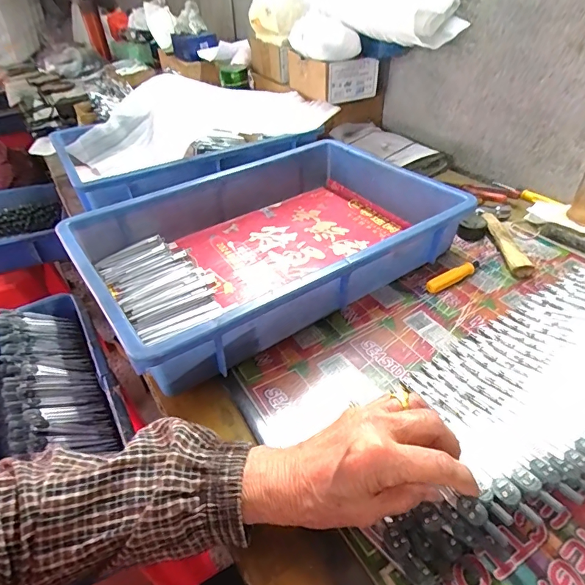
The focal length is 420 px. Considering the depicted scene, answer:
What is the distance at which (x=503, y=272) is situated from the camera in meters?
0.52

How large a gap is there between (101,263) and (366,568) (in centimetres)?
44.7

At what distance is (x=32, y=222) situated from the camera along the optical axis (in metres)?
0.95

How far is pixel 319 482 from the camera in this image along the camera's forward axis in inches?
9.98

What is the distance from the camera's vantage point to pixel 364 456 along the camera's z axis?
24.5cm

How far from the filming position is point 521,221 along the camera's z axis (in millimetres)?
604

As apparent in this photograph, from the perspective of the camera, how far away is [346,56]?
2.308 feet

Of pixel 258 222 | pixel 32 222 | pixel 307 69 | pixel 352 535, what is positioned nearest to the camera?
pixel 352 535

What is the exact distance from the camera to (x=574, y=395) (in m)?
0.34

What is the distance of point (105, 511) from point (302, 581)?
0.14 meters

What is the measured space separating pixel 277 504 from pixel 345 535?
0.06 meters

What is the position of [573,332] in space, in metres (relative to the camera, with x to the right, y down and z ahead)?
(0.272, 0.039, 0.406)

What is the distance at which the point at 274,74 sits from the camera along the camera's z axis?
928 millimetres

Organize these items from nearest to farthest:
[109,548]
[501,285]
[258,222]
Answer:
[109,548]
[501,285]
[258,222]

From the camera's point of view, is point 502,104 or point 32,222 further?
point 32,222

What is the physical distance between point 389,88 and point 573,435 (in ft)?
2.24

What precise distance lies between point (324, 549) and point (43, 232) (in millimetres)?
791

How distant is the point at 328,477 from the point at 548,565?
0.16 metres

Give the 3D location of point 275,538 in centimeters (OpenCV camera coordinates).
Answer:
(-1.2, 17.1, 29.1)

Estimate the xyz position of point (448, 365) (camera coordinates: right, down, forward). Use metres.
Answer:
(0.151, 0.071, 0.404)

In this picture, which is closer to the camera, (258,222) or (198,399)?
(198,399)

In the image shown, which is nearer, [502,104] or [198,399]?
[198,399]

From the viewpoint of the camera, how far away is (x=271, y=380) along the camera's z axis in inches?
15.93
